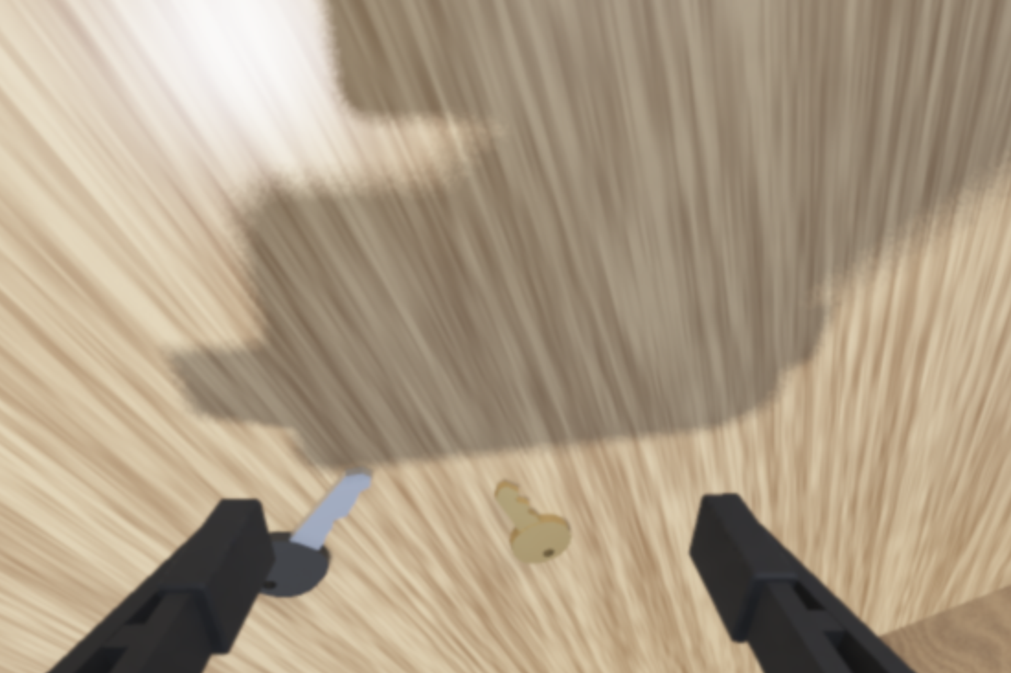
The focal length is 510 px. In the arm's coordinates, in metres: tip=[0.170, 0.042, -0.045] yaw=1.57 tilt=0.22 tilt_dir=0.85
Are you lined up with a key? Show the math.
Key: pixel (532, 528)
Going straight down, the gripper lands at: (454, 388)
Gap right in the image ≈ 0.022 m
Gap up in the image ≈ -0.053 m
Image right, in the arm's axes = (cos(yaw), sin(yaw)) = (cos(1.57), sin(1.57)) = (0.001, 1.000)
Image up, in the arm's axes = (-sin(yaw), cos(yaw)) = (-1.000, 0.001)
Move = gap right * image right + gap up * image up = 0.022 * (0.001, 1.000) + (-0.053) * (-1.000, 0.001) = (0.053, 0.022) m
Goal = tip + move = (0.170, 0.042) + (0.053, 0.022) = (0.223, 0.064) m
Distance to move = sqrt(0.053^2 + 0.022^2) = 0.057 m
Lined up (within 0.02 m)? 0.057 >= 0.02, so no
